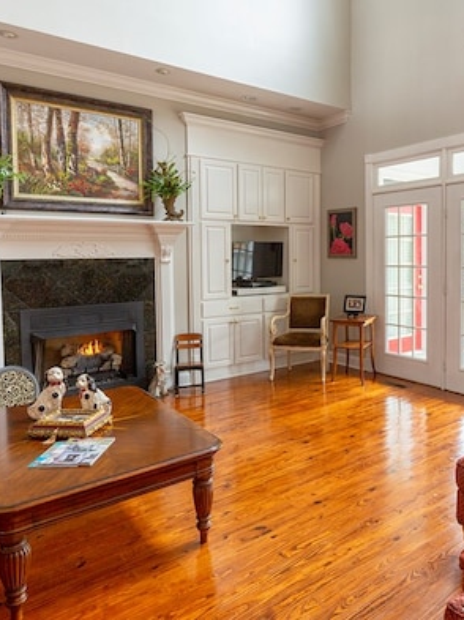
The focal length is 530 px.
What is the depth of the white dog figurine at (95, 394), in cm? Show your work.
Endpoints: (87, 373), (87, 410)
True span ~ 18.5 cm
Span in pixels = 410 - 373 = 37 px
Distance from the camera = focal length * true span / span in pixels = 530 * 18.5 / 37 = 265.0 cm
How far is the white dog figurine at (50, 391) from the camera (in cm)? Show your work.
Endpoints: (62, 368), (35, 420)
True span ~ 28.9 cm
Span in pixels = sqrt((62 - 35)**2 + (420 - 368)**2) = 59 px
Distance from the camera = focal length * true span / span in pixels = 530 * 28.9 / 59 = 259.6 cm
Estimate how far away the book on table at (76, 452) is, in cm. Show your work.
Endpoints: (28, 466), (114, 438)
True span ~ 39.0 cm
Span in pixels = sqrt((114 - 28)**2 + (466 - 438)**2) = 90 px
Distance from the camera = focal length * true span / span in pixels = 530 * 39.0 / 90 = 229.7 cm
